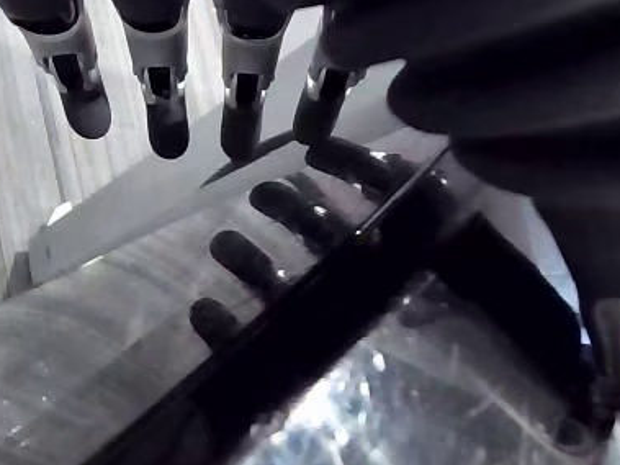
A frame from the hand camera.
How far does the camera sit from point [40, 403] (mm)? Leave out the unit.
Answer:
120
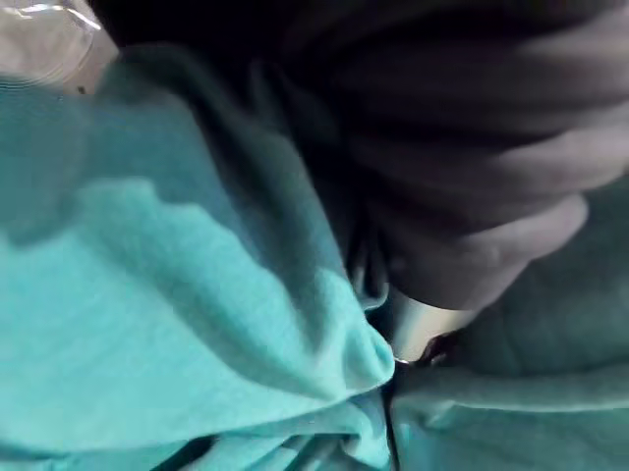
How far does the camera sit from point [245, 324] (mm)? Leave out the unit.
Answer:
61
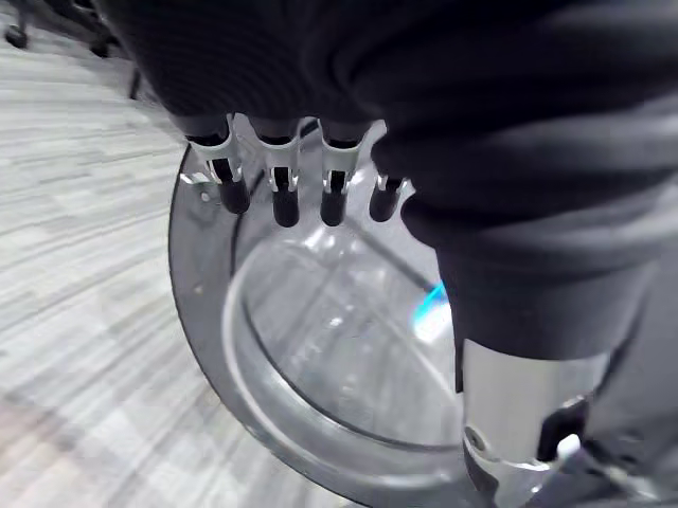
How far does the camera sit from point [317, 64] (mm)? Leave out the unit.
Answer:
63
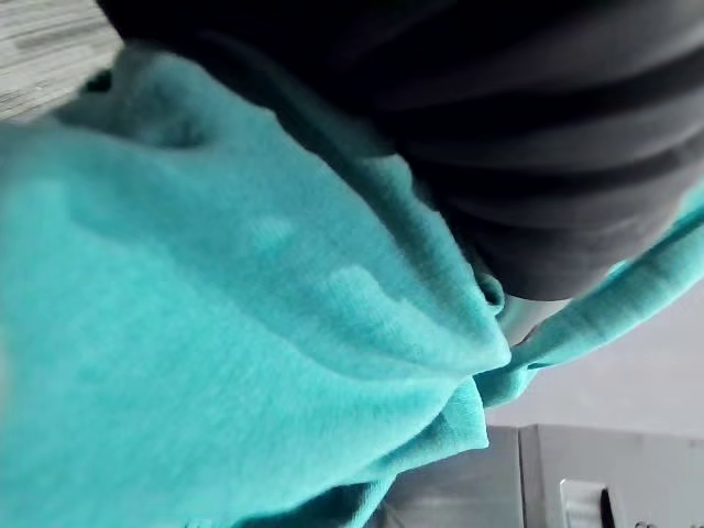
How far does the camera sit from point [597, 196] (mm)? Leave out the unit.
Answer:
51
